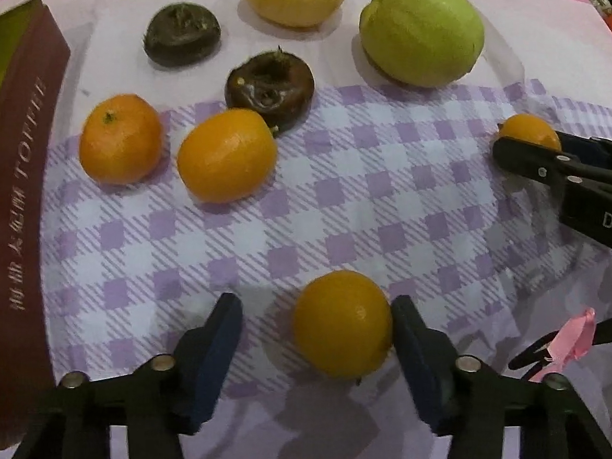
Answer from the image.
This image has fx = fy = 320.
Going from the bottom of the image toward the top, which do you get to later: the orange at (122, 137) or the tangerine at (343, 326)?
the orange
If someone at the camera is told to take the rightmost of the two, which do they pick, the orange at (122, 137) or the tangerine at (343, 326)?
the tangerine
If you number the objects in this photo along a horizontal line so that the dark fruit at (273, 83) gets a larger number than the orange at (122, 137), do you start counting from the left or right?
left
